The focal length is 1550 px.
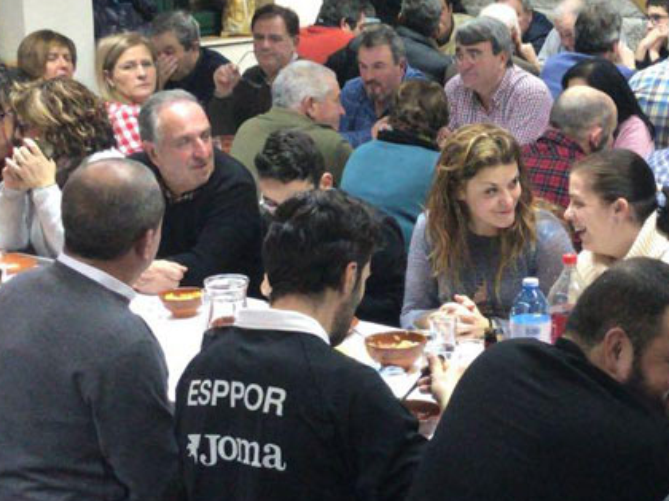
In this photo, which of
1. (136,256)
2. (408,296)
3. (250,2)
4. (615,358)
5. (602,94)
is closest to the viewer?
(615,358)

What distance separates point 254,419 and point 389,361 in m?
1.12

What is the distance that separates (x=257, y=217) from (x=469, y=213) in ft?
3.22

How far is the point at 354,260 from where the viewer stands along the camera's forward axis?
3171 millimetres

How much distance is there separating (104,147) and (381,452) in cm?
281

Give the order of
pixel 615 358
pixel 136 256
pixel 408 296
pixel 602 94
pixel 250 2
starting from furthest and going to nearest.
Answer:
pixel 250 2
pixel 602 94
pixel 408 296
pixel 136 256
pixel 615 358

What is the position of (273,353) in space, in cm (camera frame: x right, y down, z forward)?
(-11, 20, 298)

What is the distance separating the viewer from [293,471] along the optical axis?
2.94 m

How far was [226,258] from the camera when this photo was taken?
16.8 feet

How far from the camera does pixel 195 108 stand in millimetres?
5149

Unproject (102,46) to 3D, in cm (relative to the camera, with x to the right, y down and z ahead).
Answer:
(-96, -85, 676)

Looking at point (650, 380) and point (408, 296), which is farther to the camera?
point (408, 296)

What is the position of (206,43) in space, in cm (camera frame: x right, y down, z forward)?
(-71, -117, 898)

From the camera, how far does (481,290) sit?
4.53 metres

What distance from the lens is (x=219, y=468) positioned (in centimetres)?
302

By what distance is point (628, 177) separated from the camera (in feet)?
13.3

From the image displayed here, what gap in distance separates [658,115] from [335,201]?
11.8ft

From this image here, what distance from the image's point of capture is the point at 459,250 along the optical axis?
4526 mm

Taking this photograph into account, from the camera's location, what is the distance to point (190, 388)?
10.1 feet

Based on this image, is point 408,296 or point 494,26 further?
point 494,26

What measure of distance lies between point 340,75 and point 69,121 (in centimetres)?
254

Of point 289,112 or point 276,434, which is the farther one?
point 289,112

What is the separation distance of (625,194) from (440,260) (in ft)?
2.25
